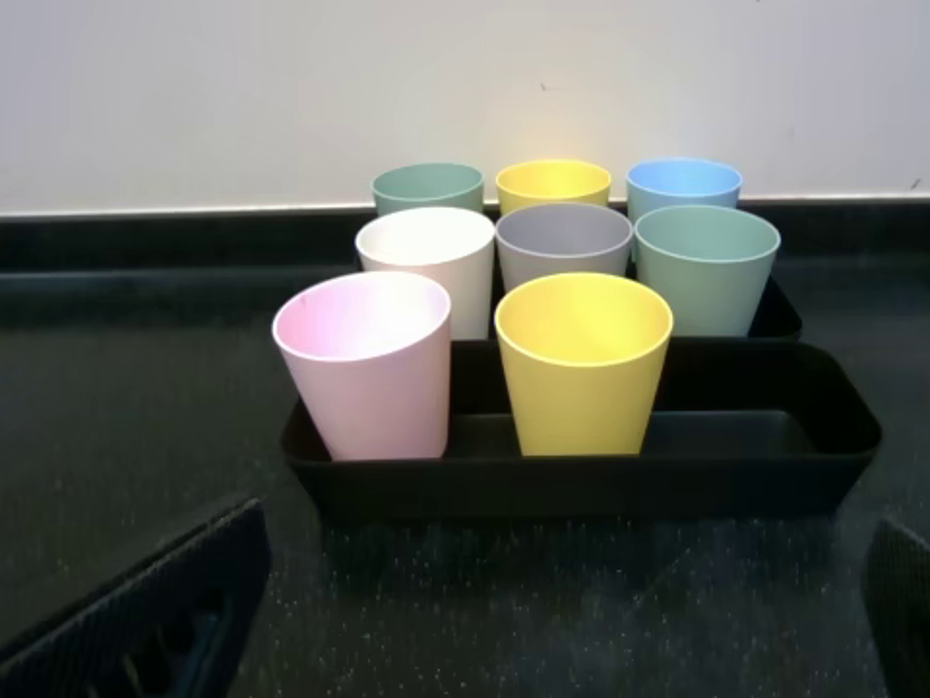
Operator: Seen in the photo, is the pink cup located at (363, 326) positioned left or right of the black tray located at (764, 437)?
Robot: left
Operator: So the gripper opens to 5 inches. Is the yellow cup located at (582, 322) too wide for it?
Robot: no
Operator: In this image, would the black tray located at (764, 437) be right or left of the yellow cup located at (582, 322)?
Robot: right
